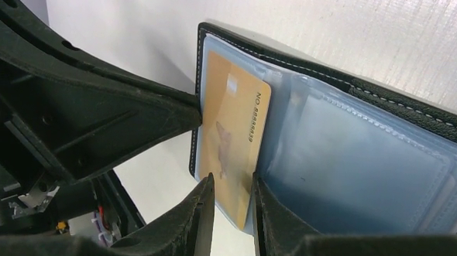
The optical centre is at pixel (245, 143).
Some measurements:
The tan-gold credit card's position minus the fingertip position, in camera axes x right, y down, z forward, units of cm: what is it?
Answer:
(0.2, -4.1, 0.0)
